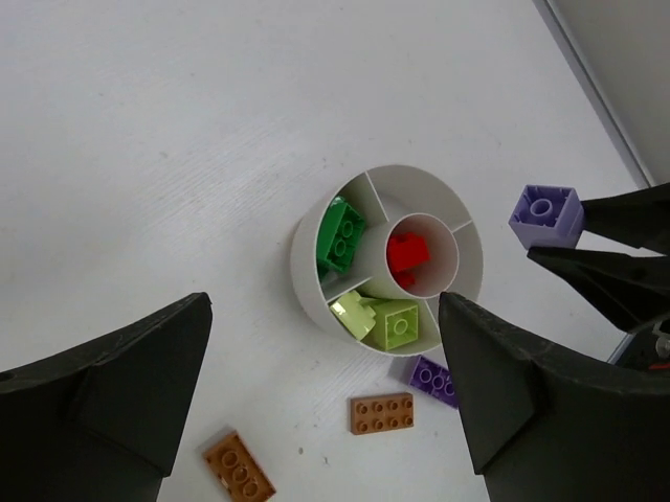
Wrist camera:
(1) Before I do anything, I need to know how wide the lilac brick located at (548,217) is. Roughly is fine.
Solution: About 5 centimeters
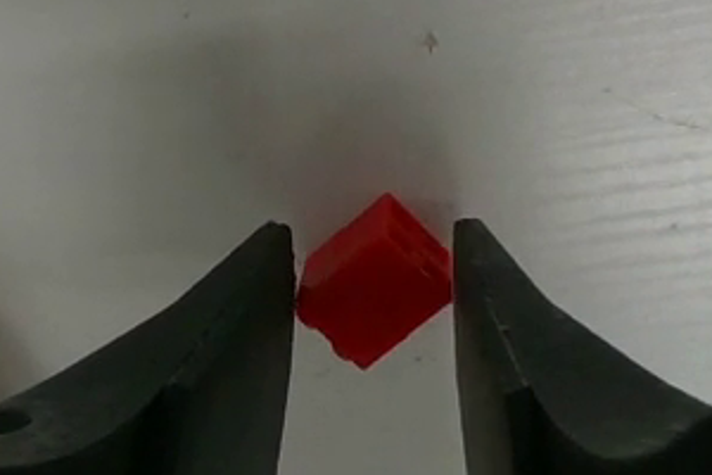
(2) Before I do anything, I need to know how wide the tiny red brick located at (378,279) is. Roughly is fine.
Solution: About 2 centimeters
